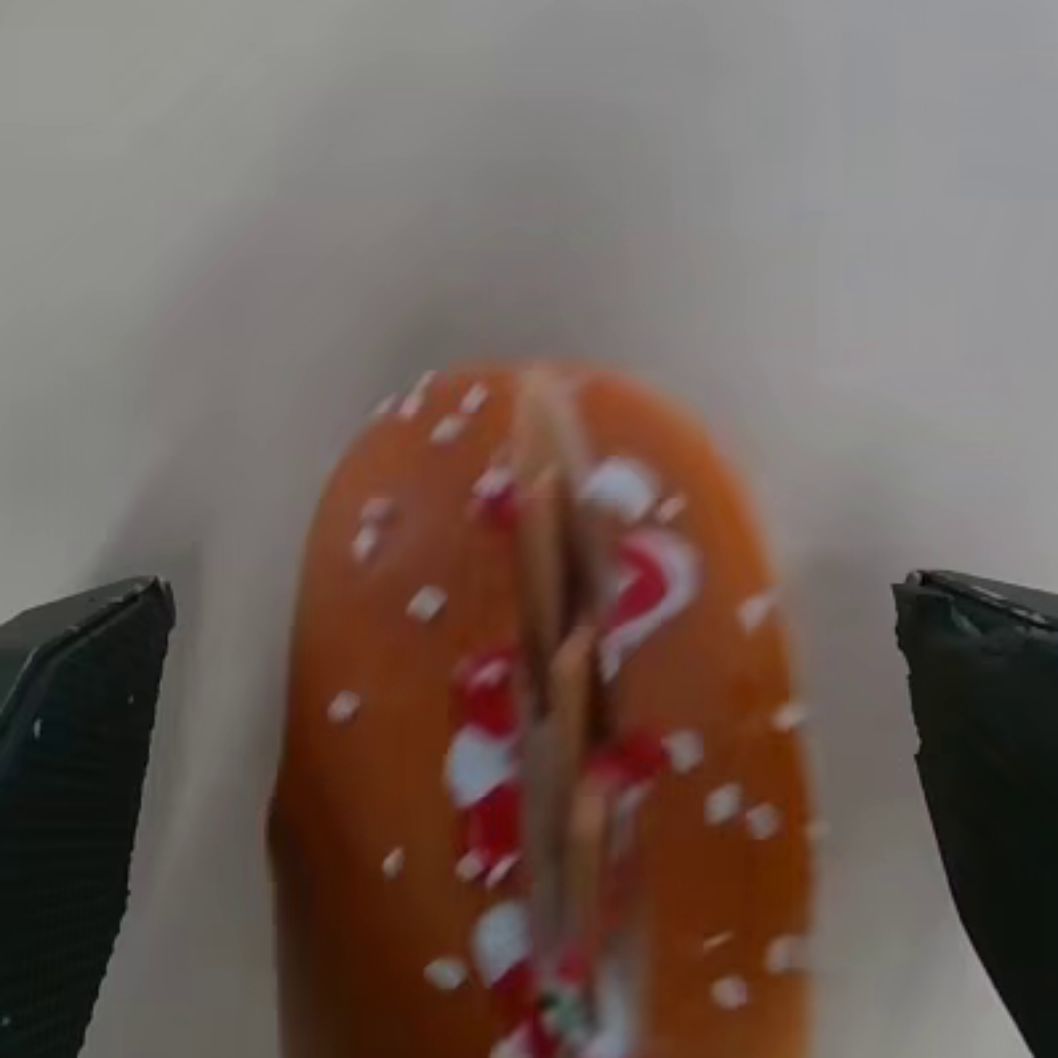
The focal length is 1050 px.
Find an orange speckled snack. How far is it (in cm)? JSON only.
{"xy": [457, 1003], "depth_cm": 7.5}
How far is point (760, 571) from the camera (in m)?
0.10
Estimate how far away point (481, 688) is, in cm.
8.0
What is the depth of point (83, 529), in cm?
11.8
